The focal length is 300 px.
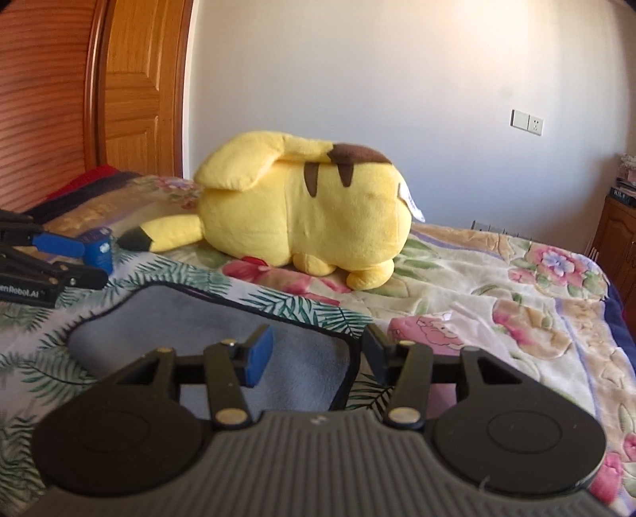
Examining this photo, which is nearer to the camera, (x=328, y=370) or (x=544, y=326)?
(x=328, y=370)

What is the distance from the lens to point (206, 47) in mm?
1309

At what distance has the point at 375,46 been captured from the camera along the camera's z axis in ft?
3.578

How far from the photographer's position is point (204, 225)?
47.2 centimetres

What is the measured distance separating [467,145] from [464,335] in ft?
4.020

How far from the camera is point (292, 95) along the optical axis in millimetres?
1322

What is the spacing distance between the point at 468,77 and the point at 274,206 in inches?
46.98

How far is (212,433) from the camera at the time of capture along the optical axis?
0.168 feet

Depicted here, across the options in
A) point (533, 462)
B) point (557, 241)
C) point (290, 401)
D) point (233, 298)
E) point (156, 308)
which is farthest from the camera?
point (557, 241)

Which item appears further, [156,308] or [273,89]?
[273,89]

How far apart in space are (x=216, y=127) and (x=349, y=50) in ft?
2.861

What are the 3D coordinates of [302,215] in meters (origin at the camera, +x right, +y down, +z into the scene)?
(-0.027, -0.071, 0.452)

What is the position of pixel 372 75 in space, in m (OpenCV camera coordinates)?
(0.244, -0.869, 1.162)

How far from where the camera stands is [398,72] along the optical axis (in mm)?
1120

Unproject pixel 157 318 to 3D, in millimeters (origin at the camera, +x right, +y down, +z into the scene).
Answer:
(-186, 65, 297)

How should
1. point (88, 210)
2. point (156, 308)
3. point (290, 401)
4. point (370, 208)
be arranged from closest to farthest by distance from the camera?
1. point (290, 401)
2. point (156, 308)
3. point (370, 208)
4. point (88, 210)

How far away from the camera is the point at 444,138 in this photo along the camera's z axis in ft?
3.882

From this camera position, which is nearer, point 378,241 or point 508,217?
point 378,241

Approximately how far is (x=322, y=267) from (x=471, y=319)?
268 millimetres

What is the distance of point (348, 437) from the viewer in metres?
0.050

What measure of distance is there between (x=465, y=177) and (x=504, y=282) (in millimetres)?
908

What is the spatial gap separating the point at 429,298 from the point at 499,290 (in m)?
0.166

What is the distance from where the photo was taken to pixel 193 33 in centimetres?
127.7
